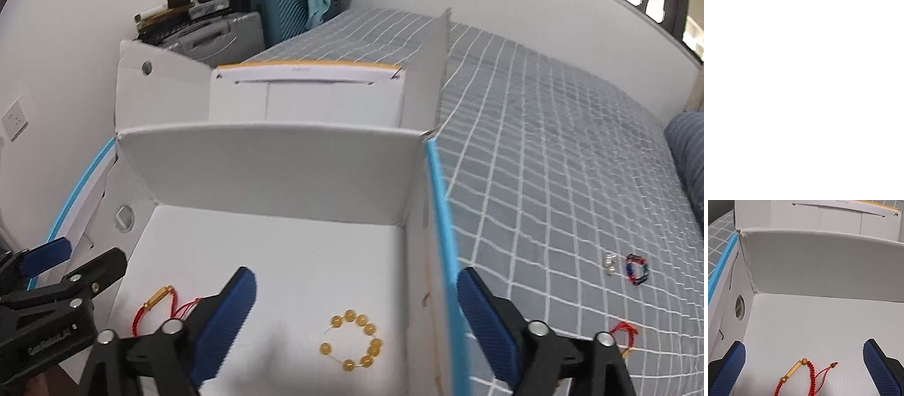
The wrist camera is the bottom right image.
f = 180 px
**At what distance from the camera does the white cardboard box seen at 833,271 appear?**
About 9.6 in.

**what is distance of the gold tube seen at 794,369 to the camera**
About 8.3 in.

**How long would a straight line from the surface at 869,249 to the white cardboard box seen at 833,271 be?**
About 2.4 in.

